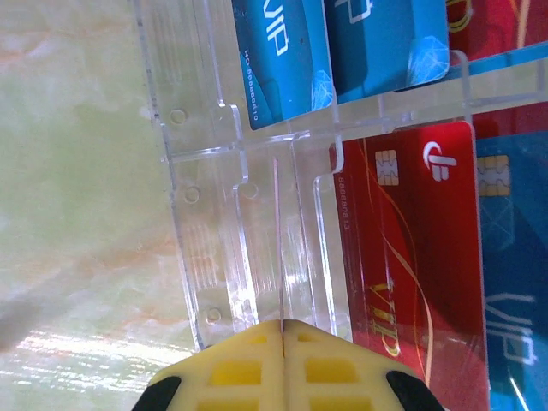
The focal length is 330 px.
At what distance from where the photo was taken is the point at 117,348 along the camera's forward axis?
6.25 inches

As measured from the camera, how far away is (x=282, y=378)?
0.06m

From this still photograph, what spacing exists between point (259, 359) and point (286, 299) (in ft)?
0.34

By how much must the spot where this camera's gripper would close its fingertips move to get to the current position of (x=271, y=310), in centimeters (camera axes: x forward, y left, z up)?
(8.1, 0.4, -1.8)

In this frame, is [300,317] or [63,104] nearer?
[63,104]

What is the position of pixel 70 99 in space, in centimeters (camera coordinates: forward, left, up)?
(14.3, 8.9, 4.6)

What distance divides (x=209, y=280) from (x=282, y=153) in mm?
73

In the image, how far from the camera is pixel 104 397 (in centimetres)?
16.0

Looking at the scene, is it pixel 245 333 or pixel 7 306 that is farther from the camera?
pixel 7 306

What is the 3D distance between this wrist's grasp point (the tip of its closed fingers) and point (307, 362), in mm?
24

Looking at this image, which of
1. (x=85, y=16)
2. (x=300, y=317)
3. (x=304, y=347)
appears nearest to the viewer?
(x=304, y=347)

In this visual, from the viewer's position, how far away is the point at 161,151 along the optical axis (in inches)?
6.10

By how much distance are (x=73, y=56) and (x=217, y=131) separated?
6.8 cm

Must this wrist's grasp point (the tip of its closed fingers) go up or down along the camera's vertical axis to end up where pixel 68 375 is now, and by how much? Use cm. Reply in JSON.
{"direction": "down", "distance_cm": 4.3}

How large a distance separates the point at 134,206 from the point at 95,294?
4.5 centimetres

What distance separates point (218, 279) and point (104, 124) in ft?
0.29

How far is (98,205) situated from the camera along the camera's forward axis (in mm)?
151

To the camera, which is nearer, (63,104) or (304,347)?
(304,347)

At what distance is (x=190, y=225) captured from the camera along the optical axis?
0.530 ft

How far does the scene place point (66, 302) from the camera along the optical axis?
0.15 m

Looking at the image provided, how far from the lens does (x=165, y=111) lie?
0.503ft

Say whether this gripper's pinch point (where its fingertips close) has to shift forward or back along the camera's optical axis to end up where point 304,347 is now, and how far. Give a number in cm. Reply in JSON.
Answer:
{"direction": "back", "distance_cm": 1.8}

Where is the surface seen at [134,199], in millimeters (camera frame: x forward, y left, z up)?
(154, 66, 3)

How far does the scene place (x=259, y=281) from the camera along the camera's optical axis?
0.17 meters

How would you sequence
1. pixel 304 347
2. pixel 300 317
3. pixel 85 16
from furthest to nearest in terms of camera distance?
1. pixel 300 317
2. pixel 85 16
3. pixel 304 347

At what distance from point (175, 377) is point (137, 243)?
0.342ft

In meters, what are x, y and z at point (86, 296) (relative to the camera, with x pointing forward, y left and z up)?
(0.153, 0.088, -0.042)
